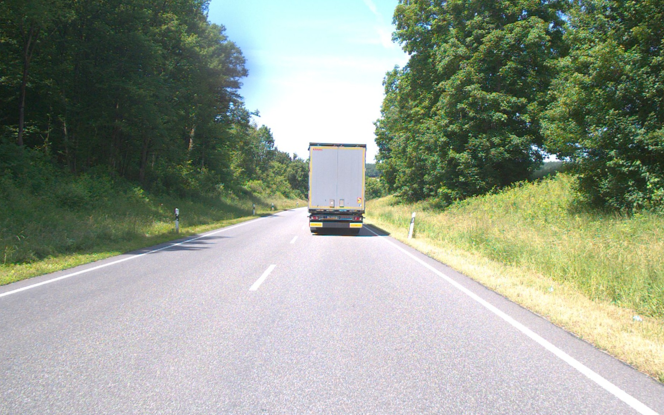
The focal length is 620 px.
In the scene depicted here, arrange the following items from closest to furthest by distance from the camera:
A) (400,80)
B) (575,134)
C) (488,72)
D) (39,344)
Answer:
1. (39,344)
2. (575,134)
3. (488,72)
4. (400,80)

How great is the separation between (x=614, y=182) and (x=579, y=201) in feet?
6.70

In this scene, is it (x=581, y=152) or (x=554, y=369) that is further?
(x=581, y=152)

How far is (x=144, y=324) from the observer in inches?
307

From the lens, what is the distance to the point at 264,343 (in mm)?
6793

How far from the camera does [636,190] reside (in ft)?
58.5

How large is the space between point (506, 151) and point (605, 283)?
1112 inches

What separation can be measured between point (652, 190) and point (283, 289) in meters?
12.0

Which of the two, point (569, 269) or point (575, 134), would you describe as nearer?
point (569, 269)

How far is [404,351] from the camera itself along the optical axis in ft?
21.0

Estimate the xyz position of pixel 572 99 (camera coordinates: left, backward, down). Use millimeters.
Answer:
(-7515, -19260, -3225)

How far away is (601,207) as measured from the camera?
67.0ft

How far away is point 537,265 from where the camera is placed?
14257mm

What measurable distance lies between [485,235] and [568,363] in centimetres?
1233

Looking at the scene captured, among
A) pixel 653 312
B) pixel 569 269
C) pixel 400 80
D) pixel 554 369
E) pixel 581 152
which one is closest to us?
pixel 554 369

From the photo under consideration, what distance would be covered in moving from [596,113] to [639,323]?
12.3 m

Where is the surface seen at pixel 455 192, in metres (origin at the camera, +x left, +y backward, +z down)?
(-7.78, -38.96, -0.89)

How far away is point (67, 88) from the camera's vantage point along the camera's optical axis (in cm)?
4568

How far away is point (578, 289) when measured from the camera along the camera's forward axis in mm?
11697

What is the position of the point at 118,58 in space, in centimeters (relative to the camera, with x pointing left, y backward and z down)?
(1455, -4270, -970)

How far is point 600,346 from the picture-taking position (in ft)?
21.8

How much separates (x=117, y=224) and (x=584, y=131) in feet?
64.1

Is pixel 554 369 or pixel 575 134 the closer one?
pixel 554 369
